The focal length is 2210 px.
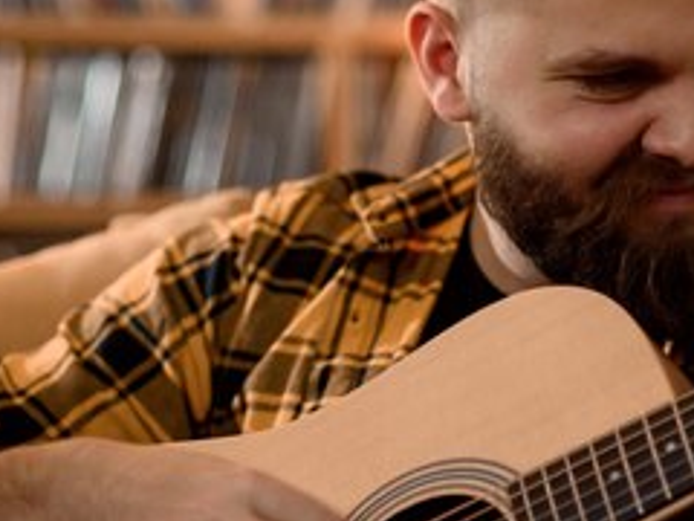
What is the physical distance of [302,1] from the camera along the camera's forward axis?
3.77 metres

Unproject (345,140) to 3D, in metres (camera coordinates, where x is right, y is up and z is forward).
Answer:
(0.00, 0.20, 3.78)

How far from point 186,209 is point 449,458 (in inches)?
27.7

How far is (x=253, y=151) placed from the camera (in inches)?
149

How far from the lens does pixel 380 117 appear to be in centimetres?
377

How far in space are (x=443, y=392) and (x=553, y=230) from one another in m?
0.17

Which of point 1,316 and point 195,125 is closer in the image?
point 1,316

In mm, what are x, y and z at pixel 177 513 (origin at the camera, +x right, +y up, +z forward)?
(-100, -150, 1331)

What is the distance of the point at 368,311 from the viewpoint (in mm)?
1572

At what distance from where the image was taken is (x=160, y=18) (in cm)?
379

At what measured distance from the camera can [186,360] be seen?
5.30 feet

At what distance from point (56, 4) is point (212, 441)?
2.51 metres

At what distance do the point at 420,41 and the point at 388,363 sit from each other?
0.24 metres

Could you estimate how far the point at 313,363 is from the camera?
1.54 metres

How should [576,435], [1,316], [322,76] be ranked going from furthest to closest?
[322,76] → [1,316] → [576,435]

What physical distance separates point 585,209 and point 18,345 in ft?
1.90

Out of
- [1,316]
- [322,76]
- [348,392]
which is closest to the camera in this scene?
[348,392]

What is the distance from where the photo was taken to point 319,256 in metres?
1.62

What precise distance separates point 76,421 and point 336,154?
2221 mm

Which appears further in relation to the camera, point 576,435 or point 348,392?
point 348,392

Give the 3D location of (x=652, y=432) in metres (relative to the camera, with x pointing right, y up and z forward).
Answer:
(0.16, -0.09, 1.18)

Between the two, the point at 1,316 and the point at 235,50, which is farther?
the point at 235,50

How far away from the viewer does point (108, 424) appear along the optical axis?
1603mm
